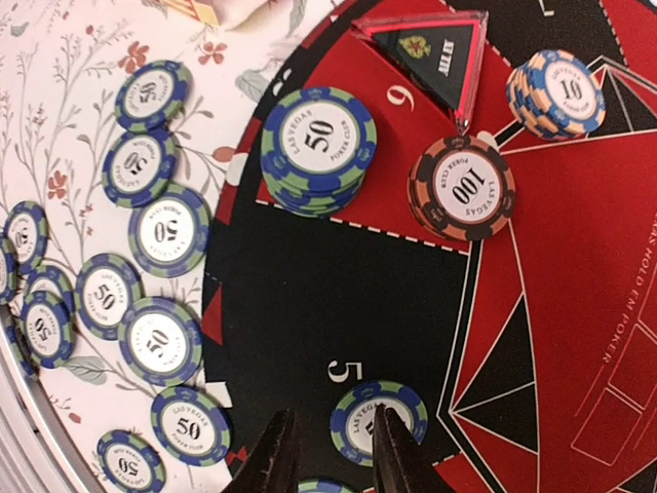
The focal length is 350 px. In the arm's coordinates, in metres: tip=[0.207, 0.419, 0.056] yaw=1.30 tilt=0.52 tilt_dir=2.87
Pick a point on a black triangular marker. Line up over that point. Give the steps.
Black triangular marker: at (431, 51)
Spot straight below the gripper: (334, 384)
Error right in the image ≈ 0.046 m
Error up in the image ≈ 0.140 m
Image right, in the arm's axes = (cos(yaw), sin(yaw)) = (cos(1.30), sin(1.30)) = (0.267, 0.964)
Image up, in the arm's axes = (-sin(yaw), cos(yaw)) = (-0.964, 0.267)
Move = error right × image right + error up × image up = 0.046 × (0.267, 0.964) + 0.140 × (-0.964, 0.267) = (-0.123, 0.082) m
New position = tip + move = (0.207, 0.419) + (-0.123, 0.082) = (0.084, 0.501) m
Distance to move = √((-0.123)² + 0.082²) = 0.148 m
Already lined up (within 0.02 m)? 0.148 ≥ 0.02, so no
